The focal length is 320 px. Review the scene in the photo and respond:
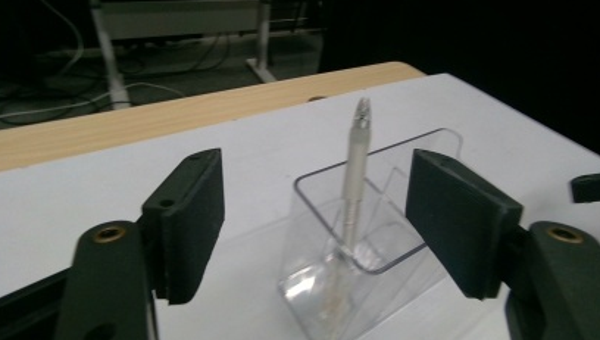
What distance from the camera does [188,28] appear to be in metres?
1.422

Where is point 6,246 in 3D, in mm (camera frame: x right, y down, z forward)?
(-208, 54, 222)

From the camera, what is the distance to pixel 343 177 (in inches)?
7.20

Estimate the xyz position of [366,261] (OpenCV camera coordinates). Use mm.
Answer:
(52, 71, 250)

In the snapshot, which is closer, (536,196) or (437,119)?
(536,196)

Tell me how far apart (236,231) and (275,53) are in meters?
1.950

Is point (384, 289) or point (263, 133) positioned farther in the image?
point (263, 133)

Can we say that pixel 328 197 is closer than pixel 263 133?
Yes

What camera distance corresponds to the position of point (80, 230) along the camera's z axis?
0.239m

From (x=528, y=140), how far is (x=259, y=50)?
4.830 ft

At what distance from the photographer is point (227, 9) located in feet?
4.719

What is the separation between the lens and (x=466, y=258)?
3.26 inches

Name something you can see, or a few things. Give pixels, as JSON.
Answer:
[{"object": "slim silver pen", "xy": [352, 192]}]

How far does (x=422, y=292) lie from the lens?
23.9cm

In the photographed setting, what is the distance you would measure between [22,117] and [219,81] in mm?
876

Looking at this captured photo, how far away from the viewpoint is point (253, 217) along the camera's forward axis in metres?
0.269

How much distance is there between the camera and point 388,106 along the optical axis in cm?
43.9

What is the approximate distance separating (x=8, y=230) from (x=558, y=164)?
0.557 metres
